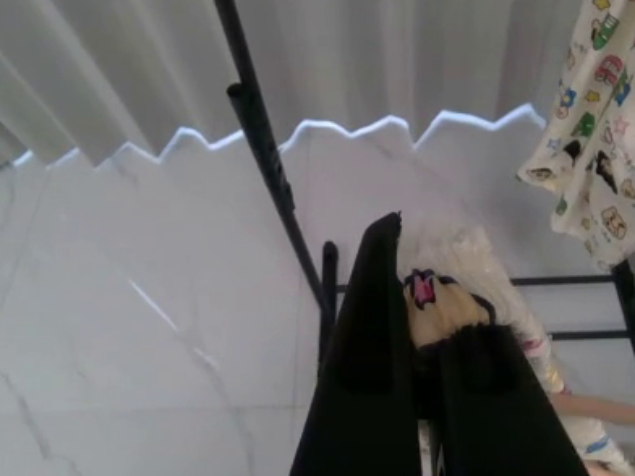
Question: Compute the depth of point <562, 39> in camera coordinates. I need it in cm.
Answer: 128

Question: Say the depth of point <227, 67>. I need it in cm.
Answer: 143

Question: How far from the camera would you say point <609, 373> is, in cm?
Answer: 112

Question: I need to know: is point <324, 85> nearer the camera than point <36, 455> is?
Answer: no

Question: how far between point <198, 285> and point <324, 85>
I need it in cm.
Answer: 64

